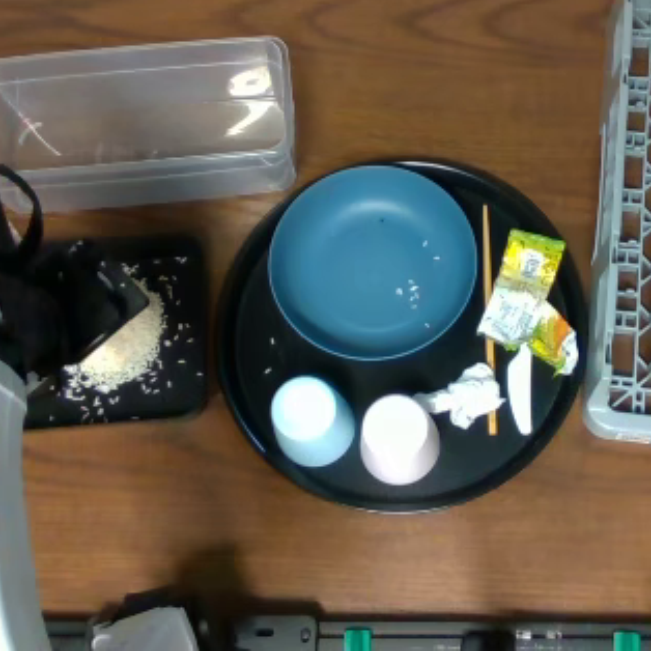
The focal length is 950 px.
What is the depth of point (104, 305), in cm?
66.0
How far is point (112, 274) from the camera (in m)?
0.681
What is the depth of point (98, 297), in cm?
66.0
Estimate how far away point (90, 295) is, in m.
0.660
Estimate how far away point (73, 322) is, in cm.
65.1
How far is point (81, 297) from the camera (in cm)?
65.9
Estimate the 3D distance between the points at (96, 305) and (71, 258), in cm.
3.8
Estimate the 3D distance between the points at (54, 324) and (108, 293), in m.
0.071
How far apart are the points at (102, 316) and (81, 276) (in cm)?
3.1
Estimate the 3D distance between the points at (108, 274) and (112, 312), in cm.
3.5
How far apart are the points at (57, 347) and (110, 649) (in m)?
0.206
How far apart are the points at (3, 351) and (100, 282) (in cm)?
19.3
